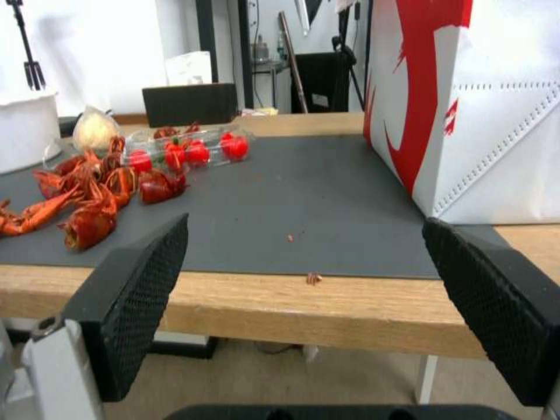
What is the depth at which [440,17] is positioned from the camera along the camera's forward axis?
23.6 cm

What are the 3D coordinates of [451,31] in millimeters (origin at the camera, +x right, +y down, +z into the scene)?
(137, -109, 225)

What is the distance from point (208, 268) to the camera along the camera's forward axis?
9.72 inches

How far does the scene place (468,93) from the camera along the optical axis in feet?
0.757

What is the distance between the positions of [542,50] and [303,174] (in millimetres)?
265

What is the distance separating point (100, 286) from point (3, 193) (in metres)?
0.478

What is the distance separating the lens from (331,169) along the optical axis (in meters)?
0.418

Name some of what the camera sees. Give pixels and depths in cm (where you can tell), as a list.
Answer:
- shells (87,192)
- bag (479,105): 23.3 cm

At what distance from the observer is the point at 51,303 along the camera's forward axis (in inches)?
9.22

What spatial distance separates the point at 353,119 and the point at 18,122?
66.2 centimetres

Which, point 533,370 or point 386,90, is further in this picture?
point 386,90

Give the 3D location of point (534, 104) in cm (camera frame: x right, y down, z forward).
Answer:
(20.9, -6.7, 23.1)

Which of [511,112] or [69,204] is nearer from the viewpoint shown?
[511,112]

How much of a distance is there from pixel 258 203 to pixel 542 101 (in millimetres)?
273

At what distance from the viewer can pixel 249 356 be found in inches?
48.76

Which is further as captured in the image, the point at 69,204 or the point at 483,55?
the point at 69,204

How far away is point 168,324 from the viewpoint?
0.223 metres

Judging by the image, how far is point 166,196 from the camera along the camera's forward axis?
362 millimetres
